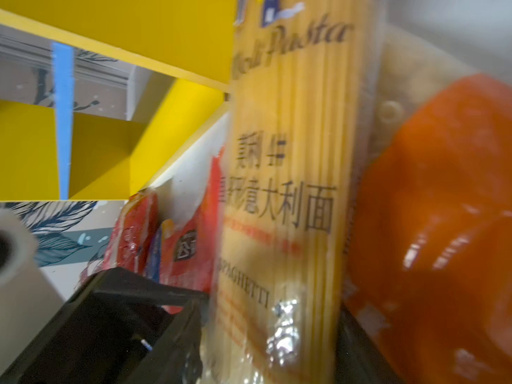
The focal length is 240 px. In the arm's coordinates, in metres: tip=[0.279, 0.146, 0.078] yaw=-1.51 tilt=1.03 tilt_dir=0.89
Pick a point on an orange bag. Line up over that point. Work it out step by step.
Orange bag: pixel (476, 290)
Where the gripper would land: (265, 311)
Error right in the image ≈ 0.062 m
Error up in the image ≈ 0.017 m
Image right, in the arm's axes = (cos(yaw), sin(yaw)) = (cos(-1.51), sin(-1.51)) = (0.061, -0.998)
Image up, in the arm's axes = (-sin(yaw), cos(yaw)) = (0.998, 0.061)
Move = error right × image right + error up × image up = 0.062 × (0.061, -0.998) + 0.017 × (0.998, 0.061) = (0.021, -0.061) m
Goal = tip + move = (0.279, 0.146) + (0.021, -0.061) = (0.300, 0.085) m
Length of the move = √(0.021² + (-0.061)²) = 0.065 m
Lined up to begin with (within 0.02 m)? 0.065 ≥ 0.02, so no
